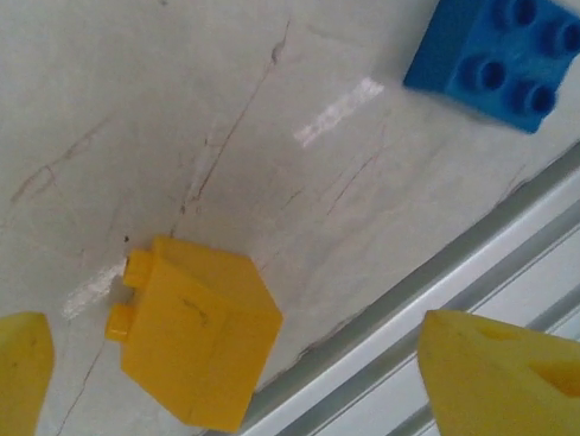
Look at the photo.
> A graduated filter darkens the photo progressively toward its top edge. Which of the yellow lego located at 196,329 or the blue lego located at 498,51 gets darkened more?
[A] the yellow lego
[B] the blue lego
B
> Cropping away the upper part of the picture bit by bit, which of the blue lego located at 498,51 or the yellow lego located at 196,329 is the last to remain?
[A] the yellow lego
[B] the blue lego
A
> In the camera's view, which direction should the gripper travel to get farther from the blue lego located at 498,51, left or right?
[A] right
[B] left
B
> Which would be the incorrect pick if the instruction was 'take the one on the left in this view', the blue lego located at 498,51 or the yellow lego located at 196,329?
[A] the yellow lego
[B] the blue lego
B
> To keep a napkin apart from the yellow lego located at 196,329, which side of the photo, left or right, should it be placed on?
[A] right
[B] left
A
